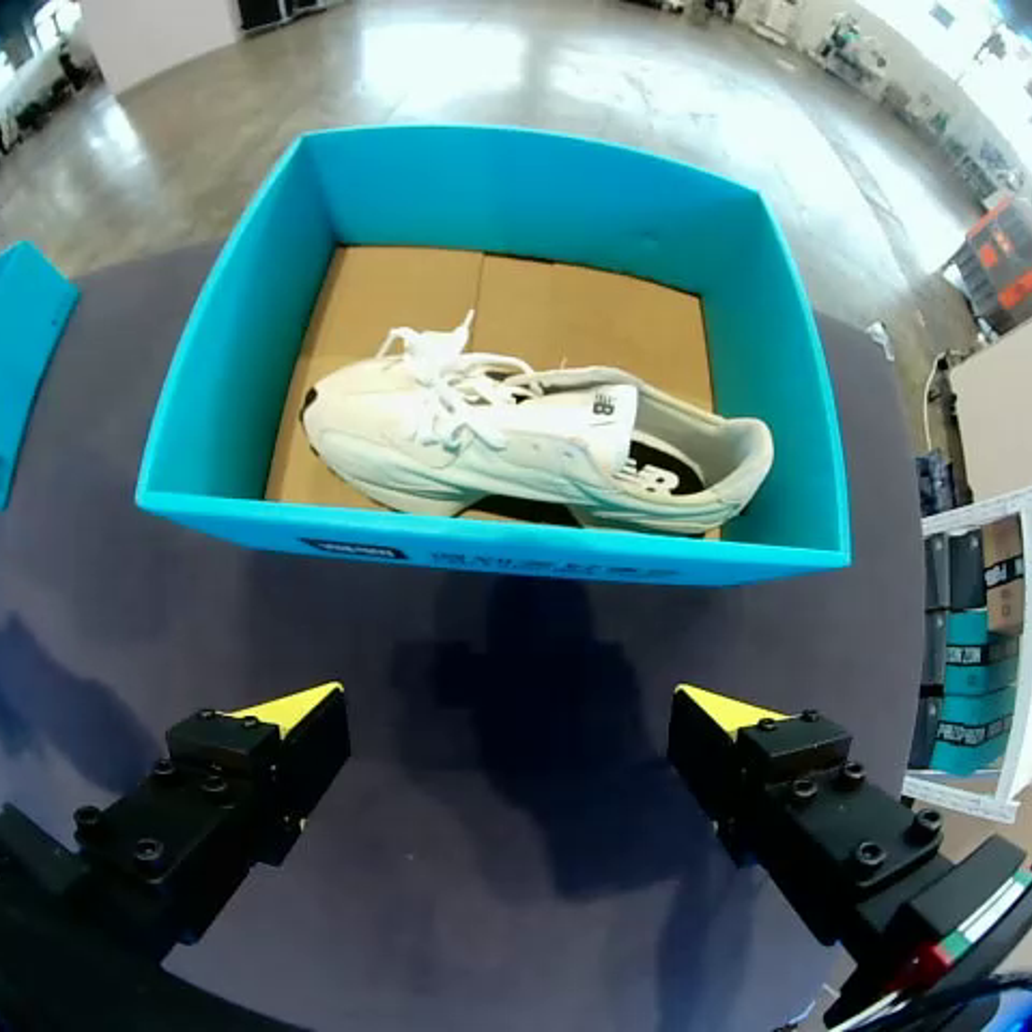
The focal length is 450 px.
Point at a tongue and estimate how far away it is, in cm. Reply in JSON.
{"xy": [594, 418], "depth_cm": 21.7}
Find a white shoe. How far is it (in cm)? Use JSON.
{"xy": [431, 428], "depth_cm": 23.6}
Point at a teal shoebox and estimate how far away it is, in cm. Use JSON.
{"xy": [474, 188], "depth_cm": 28.7}
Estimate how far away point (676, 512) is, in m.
0.242
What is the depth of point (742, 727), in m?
0.078
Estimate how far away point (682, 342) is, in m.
0.361
